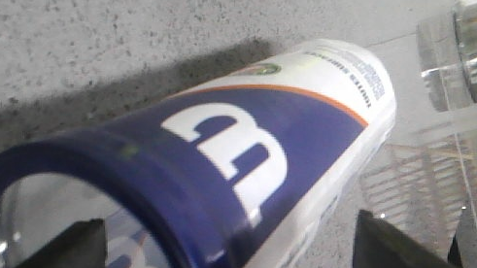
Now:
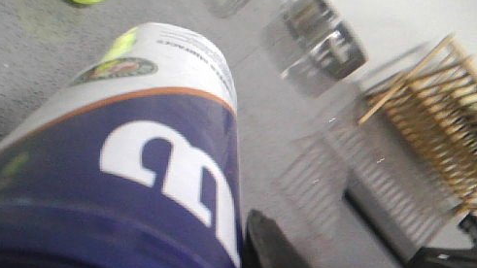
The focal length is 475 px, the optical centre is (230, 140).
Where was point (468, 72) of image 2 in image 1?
out of view
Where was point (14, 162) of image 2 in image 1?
moved
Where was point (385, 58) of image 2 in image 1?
out of view
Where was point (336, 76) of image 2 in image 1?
[476, 98]
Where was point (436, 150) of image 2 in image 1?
out of view
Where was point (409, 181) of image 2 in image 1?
out of view
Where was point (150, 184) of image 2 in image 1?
moved
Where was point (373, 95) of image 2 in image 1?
out of view
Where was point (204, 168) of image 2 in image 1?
moved
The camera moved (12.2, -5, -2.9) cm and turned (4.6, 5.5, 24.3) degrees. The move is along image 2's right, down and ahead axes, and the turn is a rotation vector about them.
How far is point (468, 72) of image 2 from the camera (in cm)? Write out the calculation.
Match in image 1: out of view, so can't triangulate
Depth ≈ 104.8 cm
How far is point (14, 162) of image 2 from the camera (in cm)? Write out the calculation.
Match in image 1: it moved, so can't triangulate
Depth ≈ 9.4 cm
